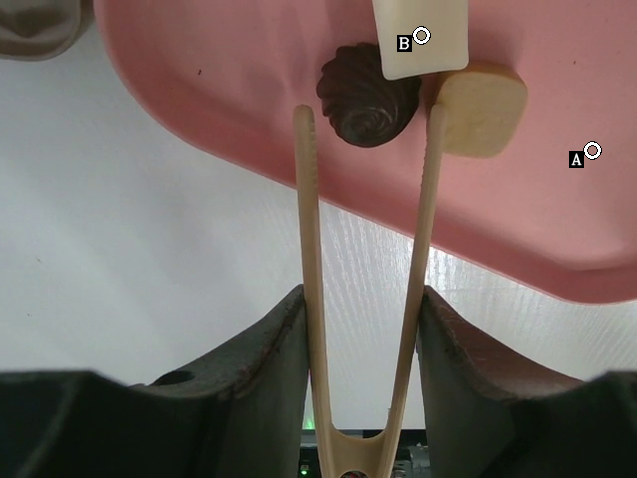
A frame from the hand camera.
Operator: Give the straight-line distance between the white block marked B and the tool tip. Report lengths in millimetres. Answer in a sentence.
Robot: The straight-line distance between the gripper tips and the white block marked B is 84 millimeters.
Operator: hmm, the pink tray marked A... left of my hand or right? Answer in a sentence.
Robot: In this image, the pink tray marked A sits on the gripper's right.
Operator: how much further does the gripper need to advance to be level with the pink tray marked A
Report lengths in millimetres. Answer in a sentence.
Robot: Measured along the approach axis, the fingertips are short of the pink tray marked A by 32 millimeters.
